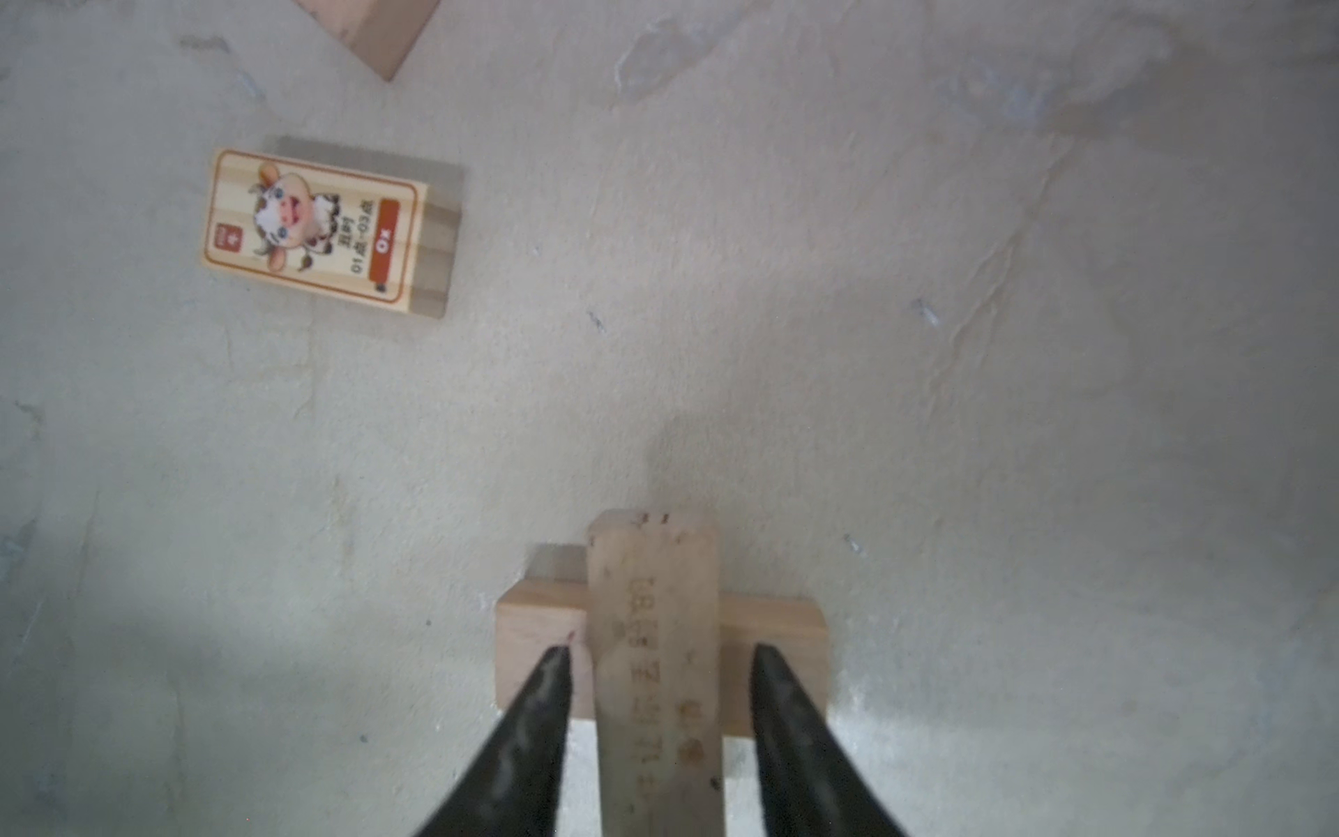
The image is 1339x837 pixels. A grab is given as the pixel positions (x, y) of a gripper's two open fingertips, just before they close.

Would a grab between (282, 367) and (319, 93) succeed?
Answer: Yes

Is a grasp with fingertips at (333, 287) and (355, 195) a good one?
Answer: No

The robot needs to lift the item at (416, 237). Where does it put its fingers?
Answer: [[328, 342], [361, 137]]

